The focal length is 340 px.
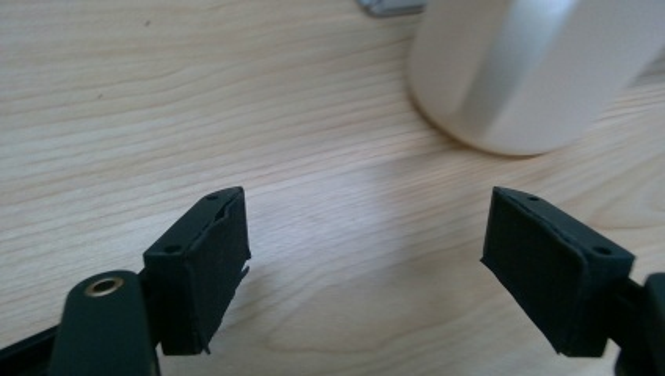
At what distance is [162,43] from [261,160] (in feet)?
0.30

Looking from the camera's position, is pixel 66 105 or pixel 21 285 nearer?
pixel 21 285

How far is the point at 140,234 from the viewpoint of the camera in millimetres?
118

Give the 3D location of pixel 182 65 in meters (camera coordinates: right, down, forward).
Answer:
(-0.073, -0.060, 0.164)

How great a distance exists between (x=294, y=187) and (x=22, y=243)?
93 millimetres

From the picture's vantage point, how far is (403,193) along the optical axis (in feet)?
0.44

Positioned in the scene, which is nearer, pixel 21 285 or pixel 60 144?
pixel 21 285

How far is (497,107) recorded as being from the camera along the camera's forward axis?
0.340ft

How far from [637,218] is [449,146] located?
0.08 meters

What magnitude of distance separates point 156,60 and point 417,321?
0.539ft

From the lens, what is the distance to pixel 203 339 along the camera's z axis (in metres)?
0.07

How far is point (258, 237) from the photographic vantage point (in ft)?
0.40

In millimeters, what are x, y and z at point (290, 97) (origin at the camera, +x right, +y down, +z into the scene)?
(-19, -42, 158)

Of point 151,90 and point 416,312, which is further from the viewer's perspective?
point 151,90

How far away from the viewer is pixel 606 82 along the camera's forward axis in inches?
4.45

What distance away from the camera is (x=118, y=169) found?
13.0cm

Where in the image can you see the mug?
[532, 66]

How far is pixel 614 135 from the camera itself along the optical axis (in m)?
0.16
